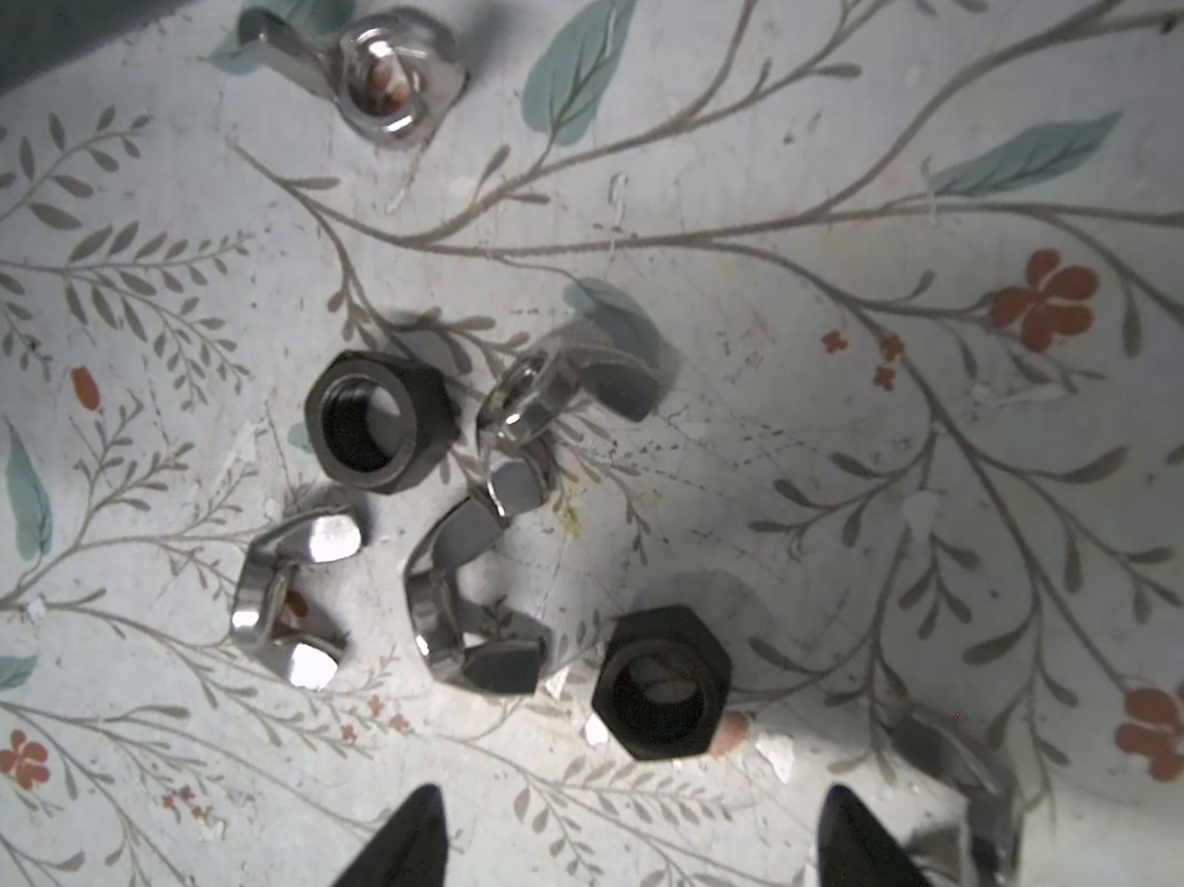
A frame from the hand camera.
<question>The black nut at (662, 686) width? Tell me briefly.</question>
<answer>I'd estimate 2.3 cm.</answer>
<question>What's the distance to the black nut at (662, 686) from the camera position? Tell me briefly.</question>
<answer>Estimated at 12.2 cm.</answer>
